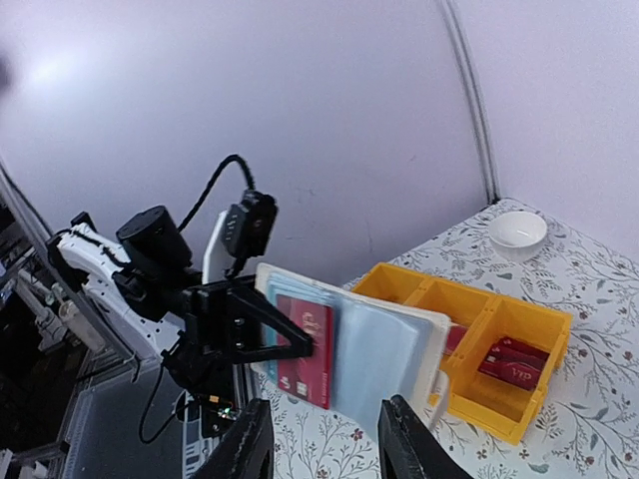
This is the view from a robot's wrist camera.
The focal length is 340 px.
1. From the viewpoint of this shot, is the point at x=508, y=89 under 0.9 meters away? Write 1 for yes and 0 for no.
1
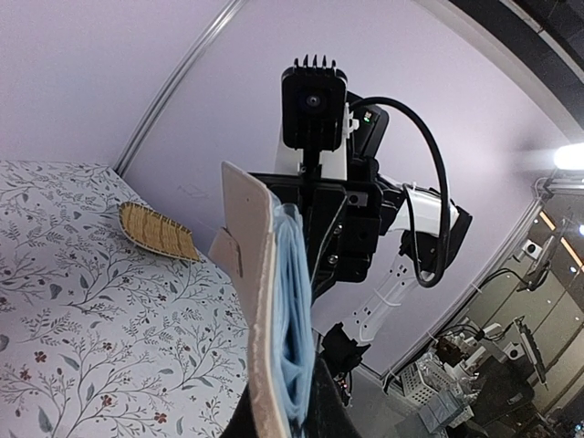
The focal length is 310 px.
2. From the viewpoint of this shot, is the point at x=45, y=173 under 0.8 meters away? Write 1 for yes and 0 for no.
1
